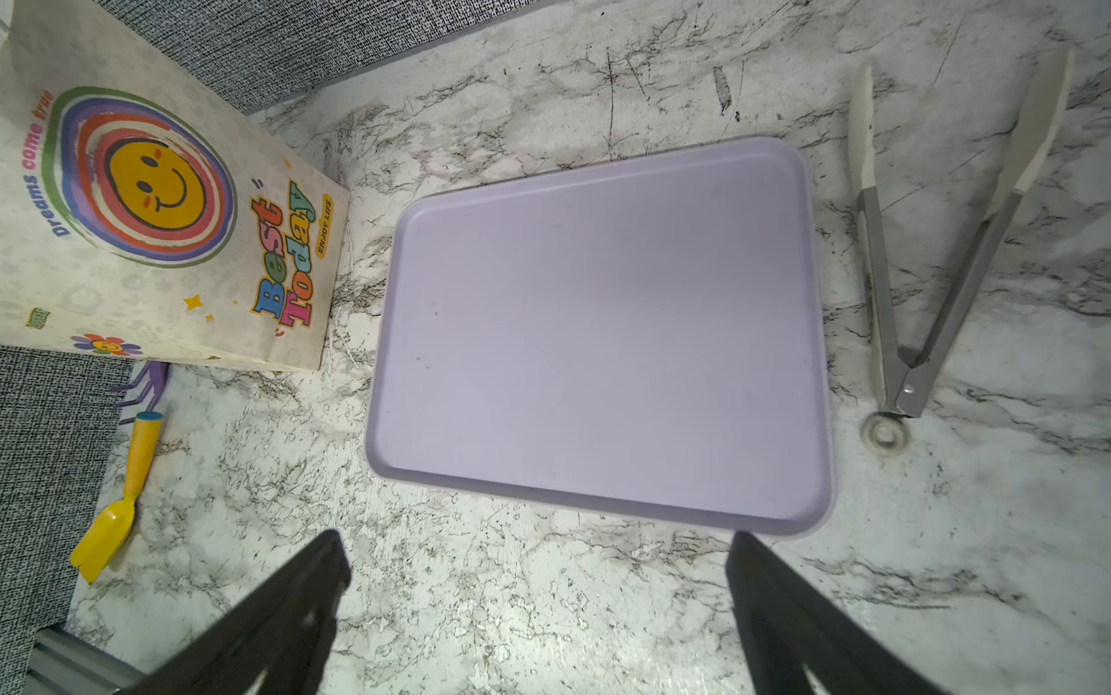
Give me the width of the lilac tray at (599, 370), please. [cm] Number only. 39
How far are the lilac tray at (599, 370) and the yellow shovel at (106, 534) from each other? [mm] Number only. 658
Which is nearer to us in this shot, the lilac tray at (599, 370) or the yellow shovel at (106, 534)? lilac tray
